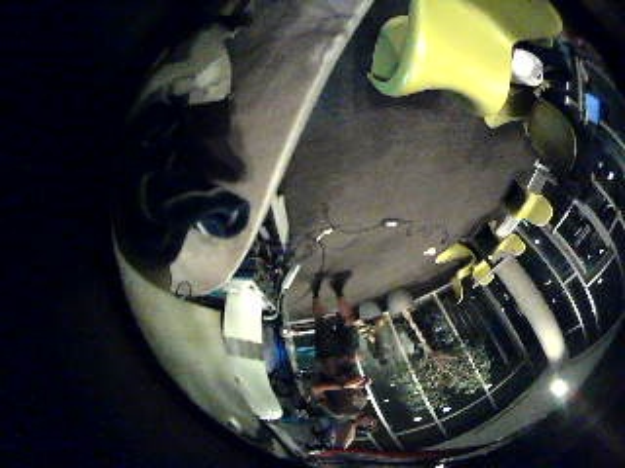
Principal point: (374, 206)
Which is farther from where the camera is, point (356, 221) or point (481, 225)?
point (481, 225)

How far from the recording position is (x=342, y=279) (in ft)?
5.600

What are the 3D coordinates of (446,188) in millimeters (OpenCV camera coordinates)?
(670, -169, 1289)

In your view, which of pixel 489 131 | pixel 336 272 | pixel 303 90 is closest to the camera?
pixel 303 90

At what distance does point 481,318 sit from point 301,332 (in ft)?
14.988

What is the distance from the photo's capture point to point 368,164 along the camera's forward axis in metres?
0.924

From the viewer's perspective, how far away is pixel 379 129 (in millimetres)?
807

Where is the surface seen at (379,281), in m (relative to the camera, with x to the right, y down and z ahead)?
(0.076, 1.154, 2.082)

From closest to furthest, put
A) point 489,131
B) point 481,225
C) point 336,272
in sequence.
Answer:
point 489,131
point 336,272
point 481,225

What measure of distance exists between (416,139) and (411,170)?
233 mm

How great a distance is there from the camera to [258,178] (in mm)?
83

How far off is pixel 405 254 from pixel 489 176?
138.9 centimetres

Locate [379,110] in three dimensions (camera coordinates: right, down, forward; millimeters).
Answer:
(28, -541, 735)

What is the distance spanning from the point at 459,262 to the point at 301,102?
11.972 ft

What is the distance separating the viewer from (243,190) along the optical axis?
0.271 ft

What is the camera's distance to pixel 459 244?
2.152 m

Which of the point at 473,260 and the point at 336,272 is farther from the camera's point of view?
the point at 473,260

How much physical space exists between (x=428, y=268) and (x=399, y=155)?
2191 millimetres

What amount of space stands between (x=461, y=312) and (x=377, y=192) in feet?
15.566

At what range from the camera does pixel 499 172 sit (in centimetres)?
143.1

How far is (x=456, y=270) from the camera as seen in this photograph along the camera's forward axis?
317.1 cm

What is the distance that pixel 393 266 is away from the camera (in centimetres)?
188.9

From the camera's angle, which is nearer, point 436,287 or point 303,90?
point 303,90
